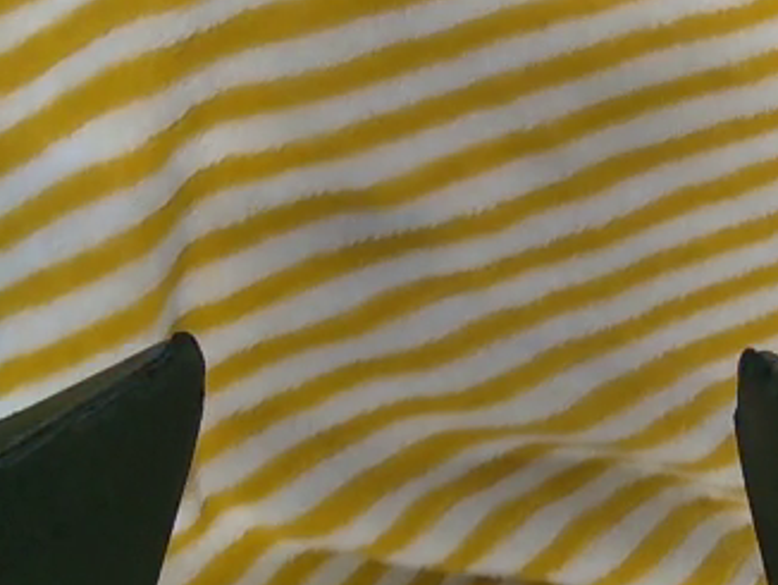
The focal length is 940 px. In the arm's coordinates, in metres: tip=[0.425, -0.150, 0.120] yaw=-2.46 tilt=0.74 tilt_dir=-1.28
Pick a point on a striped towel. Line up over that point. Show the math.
Striped towel: at (492, 51)
Going straight down, the gripper lands at: (353, 241)
Gap right in the image ≈ 0.038 m
Gap up in the image ≈ 0.049 m
Image right, in the arm's axes = (cos(yaw), sin(yaw)) = (cos(-2.46), sin(-2.46)) = (-0.777, -0.630)
Image up, in the arm's axes = (-sin(yaw), cos(yaw)) = (0.630, -0.777)
Move = gap right × image right + gap up × image up = 0.038 × (-0.777, -0.630) + 0.049 × (0.630, -0.777) = (0.001, -0.062) m
Target = tip + move = (0.425, -0.150) + (0.001, -0.062) = (0.426, -0.212) m
Length of the move = √(0.001² + (-0.062)²) = 0.062 m
Lined up already (within 0.02 m)? 0.062 ≥ 0.02, so no
